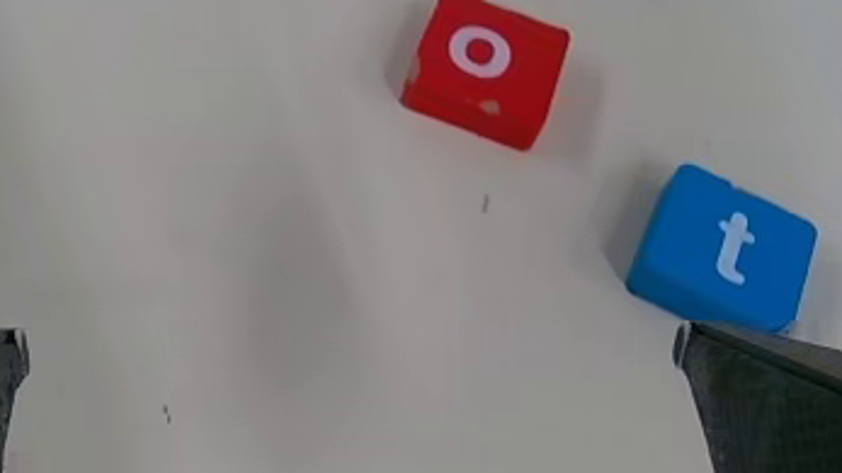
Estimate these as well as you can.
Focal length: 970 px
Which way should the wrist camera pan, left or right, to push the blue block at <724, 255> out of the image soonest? left
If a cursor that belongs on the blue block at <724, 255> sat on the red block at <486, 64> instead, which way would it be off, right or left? left
